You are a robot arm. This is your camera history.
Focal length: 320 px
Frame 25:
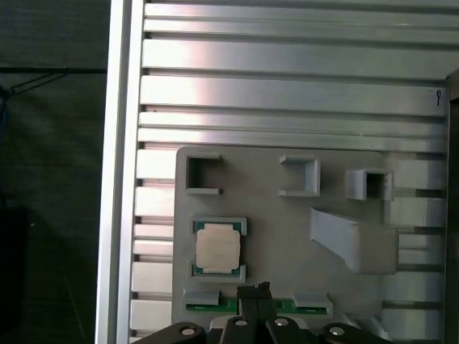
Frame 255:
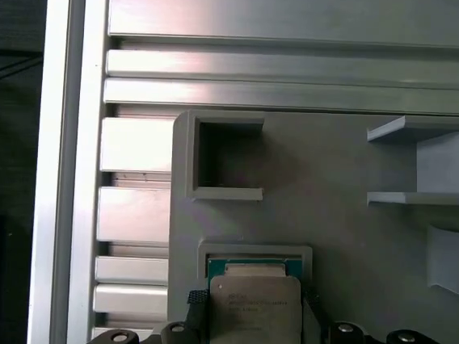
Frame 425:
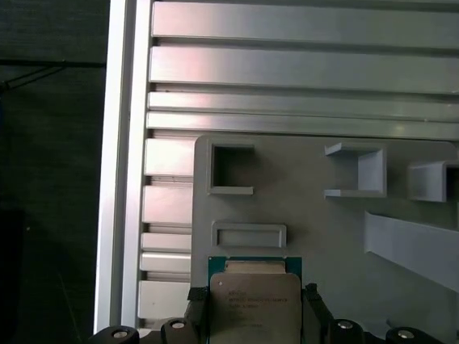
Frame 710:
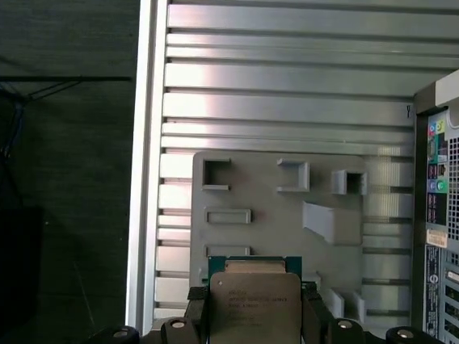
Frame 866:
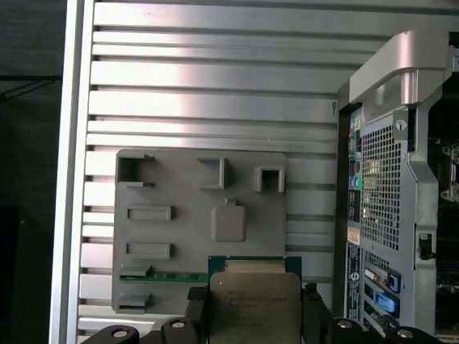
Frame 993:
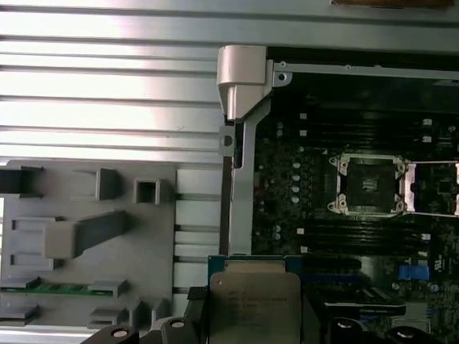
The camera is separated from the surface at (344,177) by 38.5 centimeters.
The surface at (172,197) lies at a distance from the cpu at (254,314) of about 27.6 centimeters.
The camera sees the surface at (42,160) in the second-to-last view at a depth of 129.4 centimeters.
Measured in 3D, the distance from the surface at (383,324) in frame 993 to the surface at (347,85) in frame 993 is 29.3 centimeters.
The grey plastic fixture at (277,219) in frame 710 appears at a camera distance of 40.5 centimeters.
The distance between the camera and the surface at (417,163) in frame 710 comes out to 39.2 centimeters.
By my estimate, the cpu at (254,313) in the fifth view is 14.8 centimeters from the camera.
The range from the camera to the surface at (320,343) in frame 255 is 11.2 centimeters.
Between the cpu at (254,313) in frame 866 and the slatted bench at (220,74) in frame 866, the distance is 33.6 centimeters.
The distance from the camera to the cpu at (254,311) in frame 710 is 14.9 centimeters.
